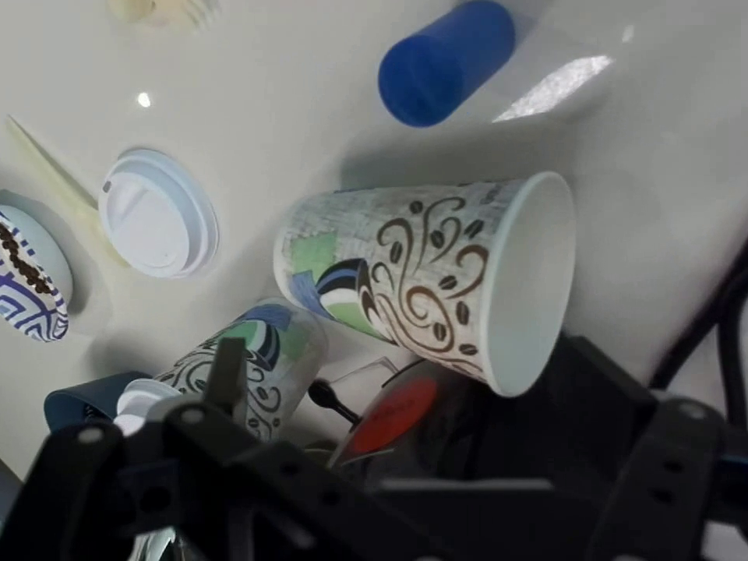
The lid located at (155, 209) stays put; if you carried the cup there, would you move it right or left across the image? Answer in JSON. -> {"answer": "left"}
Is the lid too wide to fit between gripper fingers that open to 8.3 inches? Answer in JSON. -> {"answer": false}
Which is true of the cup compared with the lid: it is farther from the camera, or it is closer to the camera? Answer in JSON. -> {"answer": "closer"}
